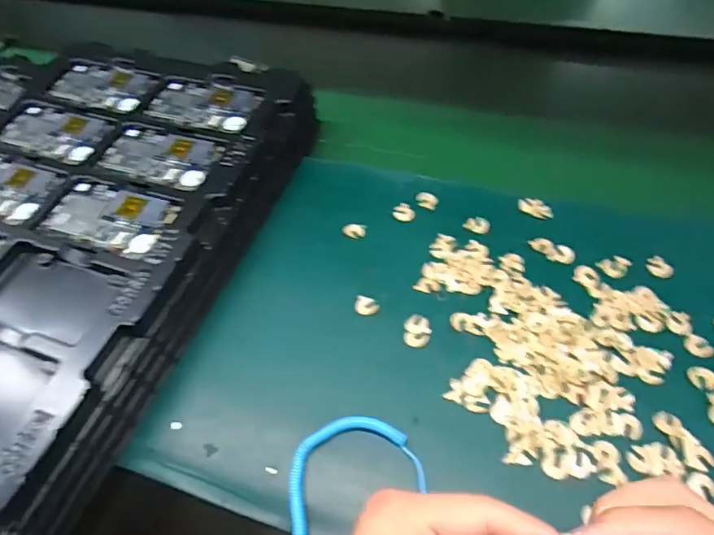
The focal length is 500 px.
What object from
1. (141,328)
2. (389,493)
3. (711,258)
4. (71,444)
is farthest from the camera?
(711,258)

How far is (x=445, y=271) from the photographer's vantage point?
0.45m

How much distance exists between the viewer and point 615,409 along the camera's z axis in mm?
369

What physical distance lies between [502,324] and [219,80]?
15.27 inches

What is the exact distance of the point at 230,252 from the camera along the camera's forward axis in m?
0.47

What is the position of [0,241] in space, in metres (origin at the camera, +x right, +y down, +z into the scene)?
(-0.312, -0.023, 0.436)

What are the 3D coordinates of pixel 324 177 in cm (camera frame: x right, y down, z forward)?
(-3.4, -9.5, 53.0)

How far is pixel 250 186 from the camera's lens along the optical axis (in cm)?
47.6

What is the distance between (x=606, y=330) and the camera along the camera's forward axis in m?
0.41

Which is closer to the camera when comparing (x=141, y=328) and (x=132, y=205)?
(x=141, y=328)

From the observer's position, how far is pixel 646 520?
205mm

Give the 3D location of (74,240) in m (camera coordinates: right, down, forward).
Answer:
(-0.245, -0.024, 0.434)

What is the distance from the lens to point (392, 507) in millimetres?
225

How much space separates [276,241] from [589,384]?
11.81 inches

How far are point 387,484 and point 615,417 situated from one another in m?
0.17

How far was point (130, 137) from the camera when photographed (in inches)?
19.90

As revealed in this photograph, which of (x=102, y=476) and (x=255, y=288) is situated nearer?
(x=102, y=476)

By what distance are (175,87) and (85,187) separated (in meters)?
0.15

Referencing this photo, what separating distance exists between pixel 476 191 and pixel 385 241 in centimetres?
11.2

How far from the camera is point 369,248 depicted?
1.568ft

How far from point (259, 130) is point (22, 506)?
0.35 m

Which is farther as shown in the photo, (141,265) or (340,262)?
(340,262)

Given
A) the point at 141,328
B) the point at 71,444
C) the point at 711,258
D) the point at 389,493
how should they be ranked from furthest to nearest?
the point at 711,258 > the point at 141,328 > the point at 71,444 > the point at 389,493
